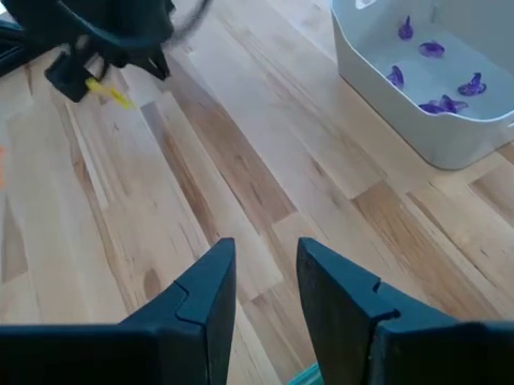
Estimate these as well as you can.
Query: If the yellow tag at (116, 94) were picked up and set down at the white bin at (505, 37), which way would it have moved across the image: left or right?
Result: right
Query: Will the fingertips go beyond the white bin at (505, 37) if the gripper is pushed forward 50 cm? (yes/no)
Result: yes
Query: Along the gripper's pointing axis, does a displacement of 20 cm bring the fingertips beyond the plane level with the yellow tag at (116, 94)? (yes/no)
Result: no
